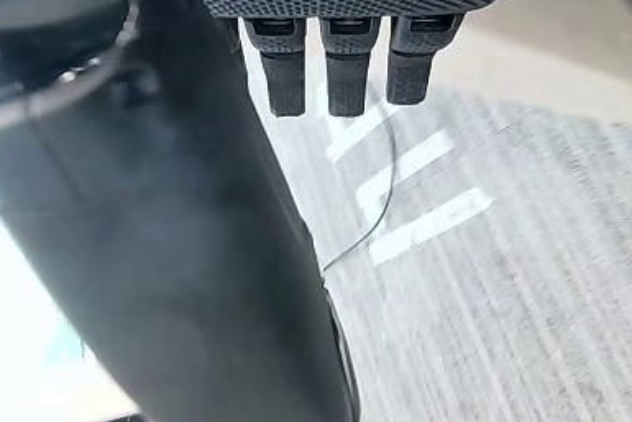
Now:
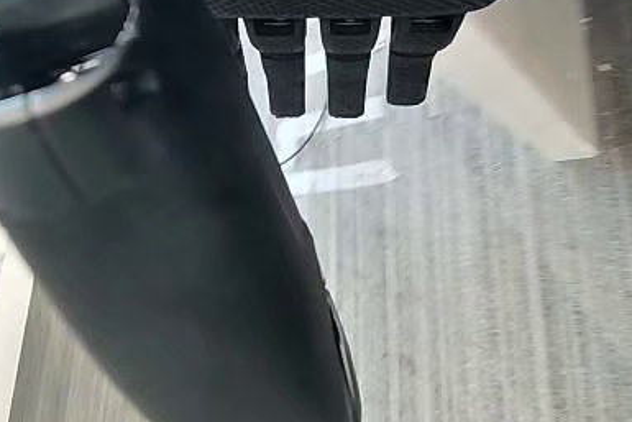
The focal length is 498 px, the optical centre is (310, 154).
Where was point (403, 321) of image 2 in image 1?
[564, 346]
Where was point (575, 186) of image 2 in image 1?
out of view
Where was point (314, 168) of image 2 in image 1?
[408, 221]
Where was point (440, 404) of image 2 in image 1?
out of view
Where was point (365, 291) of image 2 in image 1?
[510, 328]
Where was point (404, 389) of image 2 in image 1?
[598, 420]
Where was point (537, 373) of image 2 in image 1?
out of view
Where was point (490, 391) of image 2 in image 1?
out of view
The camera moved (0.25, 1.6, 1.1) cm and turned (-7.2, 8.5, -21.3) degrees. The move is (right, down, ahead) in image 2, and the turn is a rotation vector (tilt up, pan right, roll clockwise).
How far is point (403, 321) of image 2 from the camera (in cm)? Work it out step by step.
Same point in image 1: (564, 346)
Lens distortion: small
Without the rotation = (564, 346) rotated by (7.2, -8.5, 21.3) degrees = (403, 328)
Disparity in y = 328 - 321 = 7 px, too small to triangulate
Estimated depth ≈ 74.4 cm
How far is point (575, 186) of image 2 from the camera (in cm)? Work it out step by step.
Same point in image 1: out of view, so can't triangulate
Estimated depth ≈ 63.1 cm
